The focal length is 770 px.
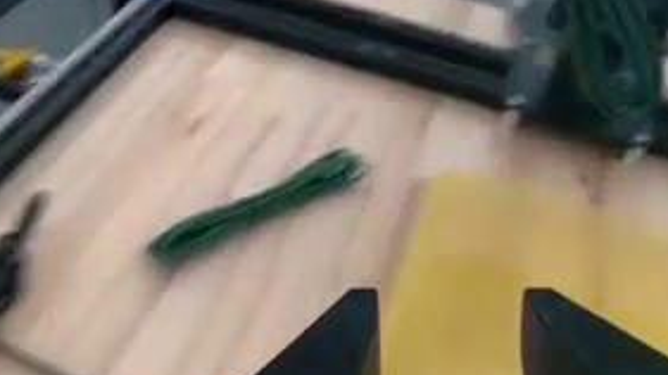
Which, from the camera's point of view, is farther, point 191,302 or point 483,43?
point 483,43

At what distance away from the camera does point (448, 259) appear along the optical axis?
0.51m

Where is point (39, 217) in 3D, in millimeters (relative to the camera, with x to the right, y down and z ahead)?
(-183, 19, 492)

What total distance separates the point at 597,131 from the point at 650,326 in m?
0.19

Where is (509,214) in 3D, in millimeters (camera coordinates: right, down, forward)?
(128, 20, 552)

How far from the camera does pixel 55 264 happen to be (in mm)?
467

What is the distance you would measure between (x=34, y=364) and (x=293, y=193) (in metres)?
0.19

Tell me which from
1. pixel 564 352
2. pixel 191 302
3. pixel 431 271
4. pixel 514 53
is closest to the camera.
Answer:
pixel 564 352

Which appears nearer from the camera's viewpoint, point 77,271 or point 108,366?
point 108,366

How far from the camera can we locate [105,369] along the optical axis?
0.42 meters

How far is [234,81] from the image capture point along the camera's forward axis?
631mm

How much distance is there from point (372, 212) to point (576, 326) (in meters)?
0.45

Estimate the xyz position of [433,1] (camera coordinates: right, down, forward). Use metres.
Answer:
(0.102, -0.188, 0.771)

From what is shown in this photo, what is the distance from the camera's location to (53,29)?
2.21 m

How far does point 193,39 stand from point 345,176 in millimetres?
213

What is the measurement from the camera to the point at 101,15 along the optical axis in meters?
2.30

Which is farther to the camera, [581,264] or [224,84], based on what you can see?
[224,84]

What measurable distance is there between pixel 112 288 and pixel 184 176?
0.355 feet

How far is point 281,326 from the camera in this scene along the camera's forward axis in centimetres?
45.5

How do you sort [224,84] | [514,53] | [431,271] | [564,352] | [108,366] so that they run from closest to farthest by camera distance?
[564,352] → [108,366] → [431,271] → [224,84] → [514,53]

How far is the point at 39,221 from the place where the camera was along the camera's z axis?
489 mm

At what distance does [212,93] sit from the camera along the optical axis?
0.62 meters
